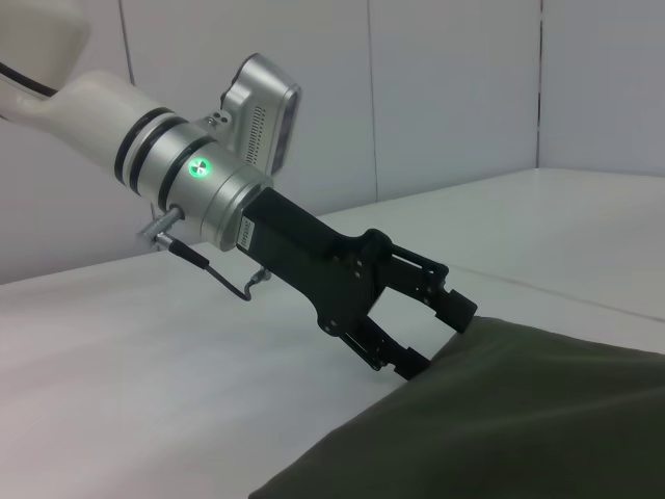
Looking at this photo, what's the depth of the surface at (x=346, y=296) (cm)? 40 centimeters.
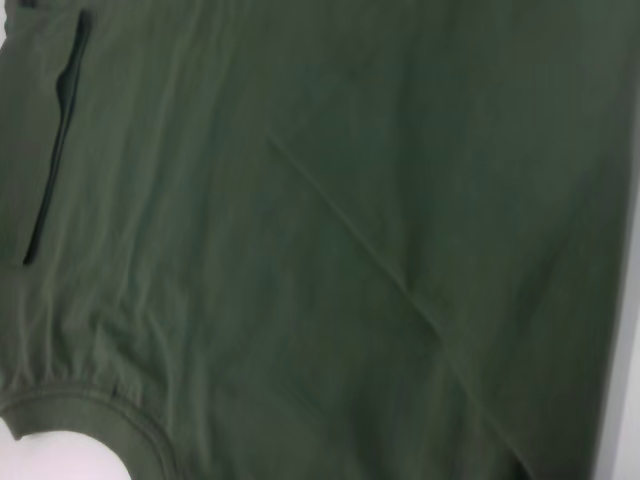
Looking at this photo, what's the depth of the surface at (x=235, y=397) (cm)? 28 centimeters.
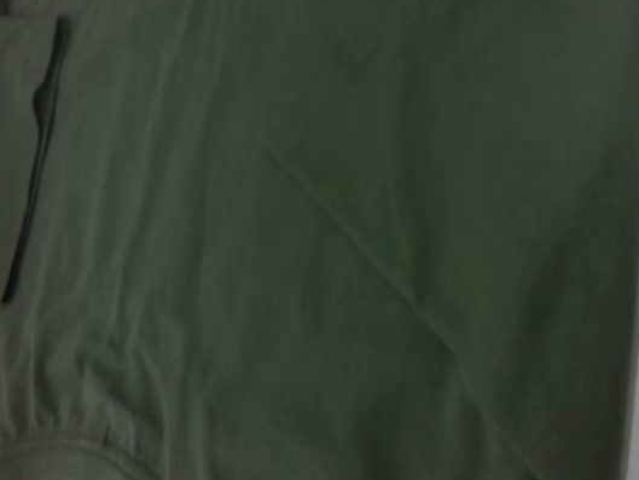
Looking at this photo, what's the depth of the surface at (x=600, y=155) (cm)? 23 centimeters.
